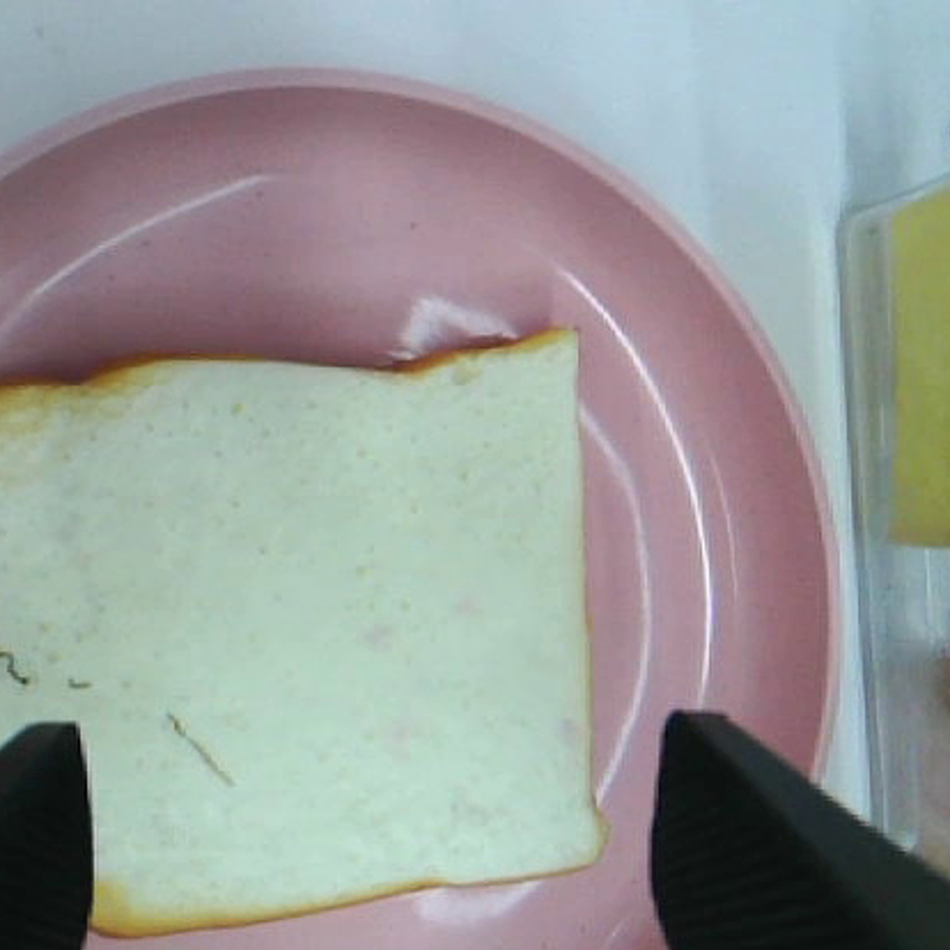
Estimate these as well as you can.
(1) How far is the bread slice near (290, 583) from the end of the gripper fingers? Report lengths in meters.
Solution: approximately 0.08 m
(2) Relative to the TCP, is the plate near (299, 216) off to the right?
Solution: no
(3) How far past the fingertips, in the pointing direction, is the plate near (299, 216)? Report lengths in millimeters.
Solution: approximately 123 mm
